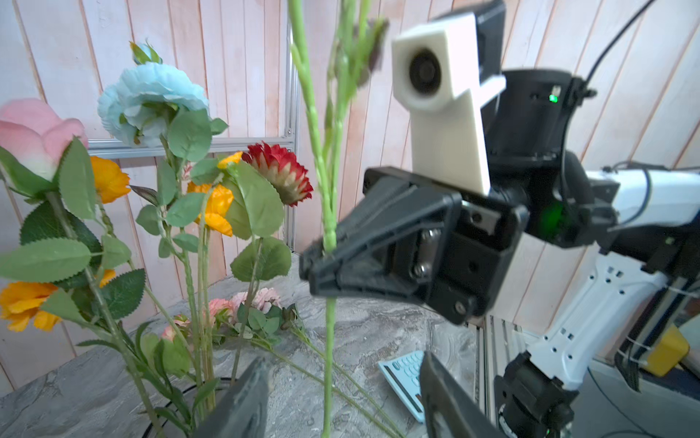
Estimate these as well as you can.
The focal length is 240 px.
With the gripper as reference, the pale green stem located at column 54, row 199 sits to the left.
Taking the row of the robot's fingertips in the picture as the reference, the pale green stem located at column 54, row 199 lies above it.
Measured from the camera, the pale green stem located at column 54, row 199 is 17 cm away.
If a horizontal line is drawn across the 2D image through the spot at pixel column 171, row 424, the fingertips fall above it.
